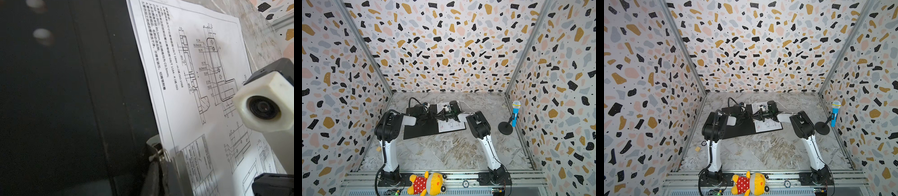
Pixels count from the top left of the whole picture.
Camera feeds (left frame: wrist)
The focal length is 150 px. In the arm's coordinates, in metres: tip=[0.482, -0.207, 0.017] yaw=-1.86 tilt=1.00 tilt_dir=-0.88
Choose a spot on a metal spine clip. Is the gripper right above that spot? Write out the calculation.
Metal spine clip: pixel (158, 155)
Spot straight below the gripper: (156, 172)
Error right in the picture ≈ -0.003 m
Error up in the picture ≈ 0.010 m
Picture right, in the arm's axes = (cos(yaw), sin(yaw)) = (cos(-1.86), sin(-1.86)) = (-0.285, -0.958)
Picture up, in the arm's axes = (-sin(yaw), cos(yaw)) = (0.958, -0.285)
Move = error right × picture right + error up × picture up = -0.003 × (-0.285, -0.958) + 0.010 × (0.958, -0.285) = (0.010, 0.000) m
Goal = tip + move = (0.482, -0.207) + (0.010, 0.000) = (0.492, -0.207) m
Length of the move = √(0.010² + 0.000²) = 0.010 m
Lined up (within 0.02 m)? 0.010 < 0.02, so yes
